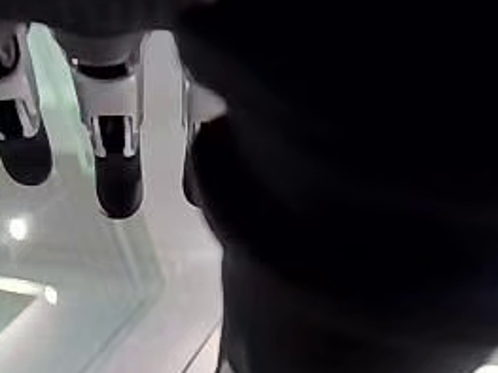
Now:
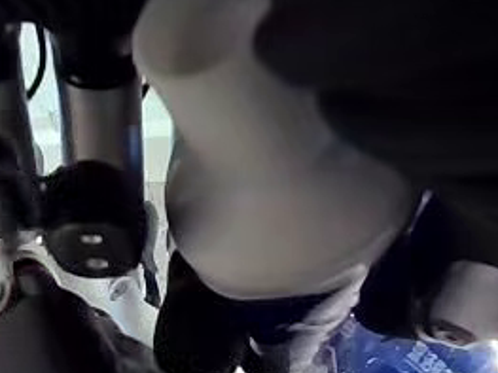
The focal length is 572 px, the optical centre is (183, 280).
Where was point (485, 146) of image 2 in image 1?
on the gripper
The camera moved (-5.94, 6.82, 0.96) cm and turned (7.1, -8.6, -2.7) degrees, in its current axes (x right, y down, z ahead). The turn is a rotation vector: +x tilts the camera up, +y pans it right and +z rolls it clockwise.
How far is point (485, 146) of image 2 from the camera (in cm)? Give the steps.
Match in image 1: it moves with the camera, so can't triangulate
Estimated depth ≈ 5.2 cm
